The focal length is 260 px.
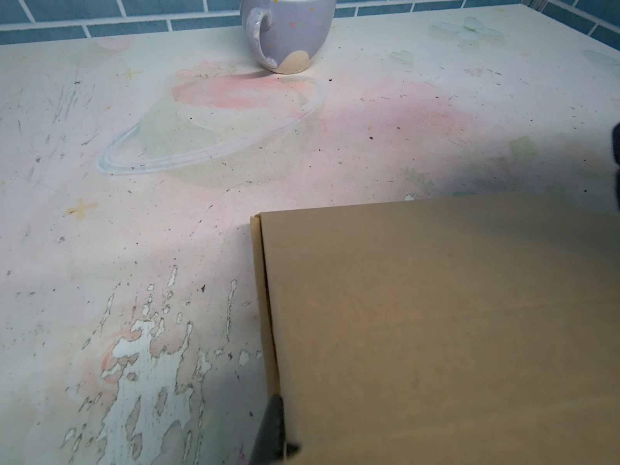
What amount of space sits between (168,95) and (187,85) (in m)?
0.029

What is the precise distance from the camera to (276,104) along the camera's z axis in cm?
32.7

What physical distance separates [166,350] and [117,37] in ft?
1.519

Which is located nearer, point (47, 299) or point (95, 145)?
point (47, 299)

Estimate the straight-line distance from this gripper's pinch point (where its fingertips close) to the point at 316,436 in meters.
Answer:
0.021

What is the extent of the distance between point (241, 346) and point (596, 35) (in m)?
0.793

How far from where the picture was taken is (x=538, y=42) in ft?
1.716

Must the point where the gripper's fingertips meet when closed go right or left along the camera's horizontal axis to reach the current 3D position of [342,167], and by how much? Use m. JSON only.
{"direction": "right", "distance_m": 0.042}

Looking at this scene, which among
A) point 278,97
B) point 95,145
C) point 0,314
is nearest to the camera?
point 0,314

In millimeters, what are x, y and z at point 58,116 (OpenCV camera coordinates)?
(-281, -121, 272)

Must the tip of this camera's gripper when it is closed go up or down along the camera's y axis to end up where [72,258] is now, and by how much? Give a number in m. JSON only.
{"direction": "up", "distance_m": 0.040}

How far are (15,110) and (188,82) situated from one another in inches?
7.52

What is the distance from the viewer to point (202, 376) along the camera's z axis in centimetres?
14.7

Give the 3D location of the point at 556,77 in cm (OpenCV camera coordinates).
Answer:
(35.7, -21.1, 44.7)

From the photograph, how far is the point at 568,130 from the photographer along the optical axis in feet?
1.188

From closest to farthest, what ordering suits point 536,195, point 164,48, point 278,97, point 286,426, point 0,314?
point 286,426 → point 0,314 → point 536,195 → point 278,97 → point 164,48

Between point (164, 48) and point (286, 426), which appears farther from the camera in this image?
point (164, 48)

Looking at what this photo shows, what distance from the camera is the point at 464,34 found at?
1.696ft

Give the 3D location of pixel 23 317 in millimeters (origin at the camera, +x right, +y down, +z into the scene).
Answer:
(-192, 52, 151)

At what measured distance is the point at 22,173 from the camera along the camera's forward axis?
220 millimetres

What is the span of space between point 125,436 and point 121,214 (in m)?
0.156

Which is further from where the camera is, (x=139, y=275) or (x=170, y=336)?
(x=139, y=275)

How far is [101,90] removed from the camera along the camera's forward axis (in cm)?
30.7

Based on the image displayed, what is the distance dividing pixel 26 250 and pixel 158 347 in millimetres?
137

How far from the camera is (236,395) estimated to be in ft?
0.474

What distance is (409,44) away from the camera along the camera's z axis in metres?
0.468

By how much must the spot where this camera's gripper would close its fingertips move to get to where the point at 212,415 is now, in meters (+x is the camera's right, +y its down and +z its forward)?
(-0.045, 0.039, 0.048)
